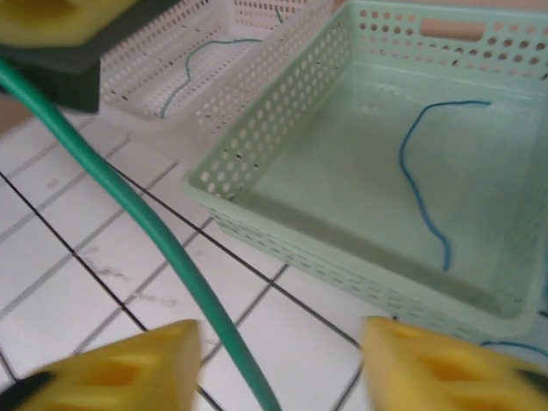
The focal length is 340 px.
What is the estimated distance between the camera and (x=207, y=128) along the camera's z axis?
33.7 centimetres

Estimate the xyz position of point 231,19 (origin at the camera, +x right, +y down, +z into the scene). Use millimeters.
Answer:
(-72, -315, 581)

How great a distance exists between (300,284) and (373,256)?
0.223 feet

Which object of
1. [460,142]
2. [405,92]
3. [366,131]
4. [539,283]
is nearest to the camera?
[539,283]

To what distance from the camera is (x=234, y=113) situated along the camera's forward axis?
1.176ft

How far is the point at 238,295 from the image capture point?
0.302 metres

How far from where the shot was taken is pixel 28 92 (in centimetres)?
8.1

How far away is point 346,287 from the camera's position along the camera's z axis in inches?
10.66

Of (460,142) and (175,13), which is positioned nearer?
(460,142)

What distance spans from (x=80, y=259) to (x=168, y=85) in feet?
0.968

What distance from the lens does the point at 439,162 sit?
13.64 inches

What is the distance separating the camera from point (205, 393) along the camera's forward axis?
0.846ft

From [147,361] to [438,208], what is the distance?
30.5 centimetres

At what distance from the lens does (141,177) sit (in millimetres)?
417

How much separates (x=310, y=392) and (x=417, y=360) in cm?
20.8

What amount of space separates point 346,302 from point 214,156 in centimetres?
16.7

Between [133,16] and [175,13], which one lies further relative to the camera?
[175,13]

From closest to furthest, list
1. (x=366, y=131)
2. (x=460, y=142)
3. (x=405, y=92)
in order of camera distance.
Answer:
1. (x=460, y=142)
2. (x=366, y=131)
3. (x=405, y=92)

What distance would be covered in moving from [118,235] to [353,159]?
0.874 ft

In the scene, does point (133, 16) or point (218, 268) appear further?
point (218, 268)

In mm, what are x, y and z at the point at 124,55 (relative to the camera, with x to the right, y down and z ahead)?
(-213, -215, 489)

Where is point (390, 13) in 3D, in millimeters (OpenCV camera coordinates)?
(138, -228, 406)

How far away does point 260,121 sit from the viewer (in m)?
0.342
